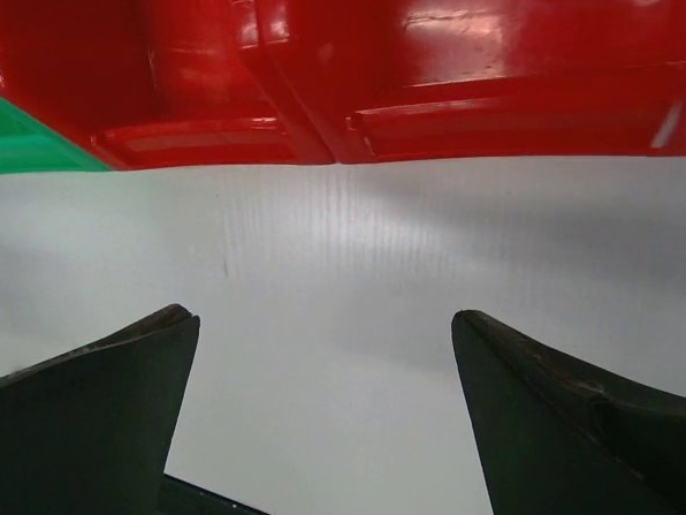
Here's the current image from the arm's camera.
Query: For this image, determine the depth of point (609,278).
Result: 18.7 cm or so.
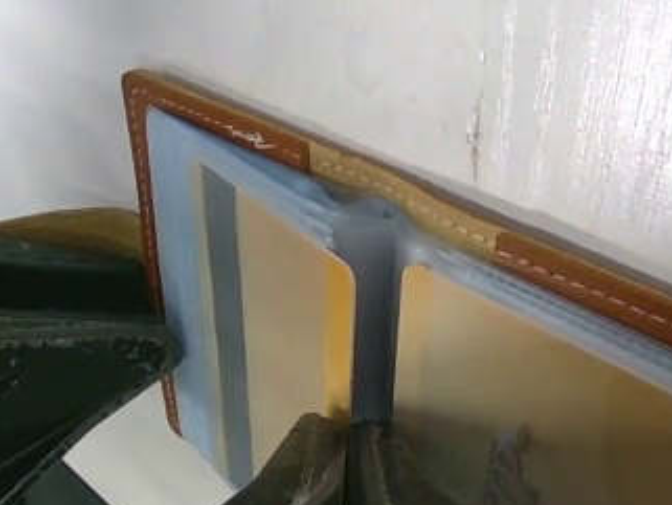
Query: For this image, determine the depth of point (233,327).
Result: 17.2 cm or so.
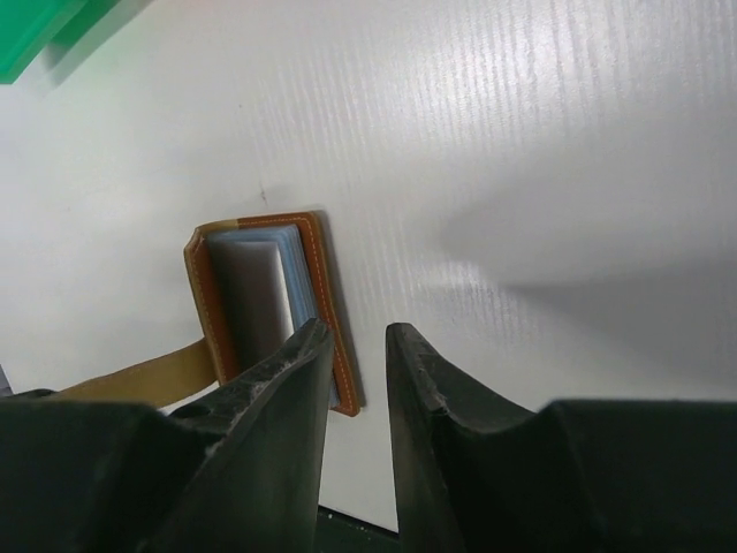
Query: For this image, determine the depth of point (188,342).
Result: 29.2 cm or so.
